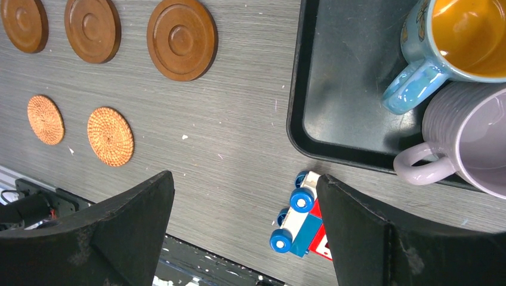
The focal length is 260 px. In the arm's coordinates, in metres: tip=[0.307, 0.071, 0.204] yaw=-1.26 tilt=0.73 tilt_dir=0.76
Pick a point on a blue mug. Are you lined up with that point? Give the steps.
Blue mug: pixel (454, 29)
Going straight down, the gripper lands at: (302, 129)
Error right in the picture ≈ 0.141 m
Error up in the picture ≈ 0.105 m
Picture right, in the arm's axes = (cos(yaw), sin(yaw)) = (cos(-1.26), sin(-1.26)) = (0.306, -0.952)
Picture up, in the arm's axes = (-sin(yaw), cos(yaw)) = (0.952, 0.306)
Move = error right × picture right + error up × picture up = 0.141 × (0.306, -0.952) + 0.105 × (0.952, 0.306) = (0.143, -0.102) m
Target = tip + move = (0.307, 0.071) + (0.143, -0.102) = (0.450, -0.031) m
Distance to move = √(0.143² + (-0.102)²) = 0.176 m
Lined up (within 0.02 m)? 0.176 ≥ 0.02, so no
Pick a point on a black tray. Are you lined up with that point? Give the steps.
Black tray: pixel (345, 131)
Going straight down, the gripper lands at: (302, 129)
Error right in the picture ≈ 0.050 m
Error up in the picture ≈ 0.000 m
Picture right, in the arm's axes = (cos(yaw), sin(yaw)) = (cos(-1.26), sin(-1.26)) = (0.306, -0.952)
Picture up, in the arm's axes = (-sin(yaw), cos(yaw)) = (0.952, 0.306)
Move = error right × picture right + error up × picture up = 0.050 × (0.306, -0.952) + 0.000 × (0.952, 0.306) = (0.015, -0.048) m
Target = tip + move = (0.307, 0.071) + (0.015, -0.048) = (0.322, 0.023) m
Distance to move = √(0.015² + (-0.048)²) = 0.050 m
Lined up (within 0.02 m)? 0.050 ≥ 0.02, so no
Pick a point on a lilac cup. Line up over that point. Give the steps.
Lilac cup: pixel (464, 118)
Going straight down, the gripper lands at: (302, 129)
Error right in the picture ≈ 0.135 m
Error up in the picture ≈ 0.028 m
Picture right, in the arm's axes = (cos(yaw), sin(yaw)) = (cos(-1.26), sin(-1.26)) = (0.306, -0.952)
Picture up, in the arm's axes = (-sin(yaw), cos(yaw)) = (0.952, 0.306)
Move = error right × picture right + error up × picture up = 0.135 × (0.306, -0.952) + 0.028 × (0.952, 0.306) = (0.068, -0.120) m
Target = tip + move = (0.307, 0.071) + (0.068, -0.120) = (0.375, -0.049) m
Distance to move = √(0.068² + (-0.120)²) = 0.138 m
Lined up already (within 0.02 m)? 0.138 ≥ 0.02, so no
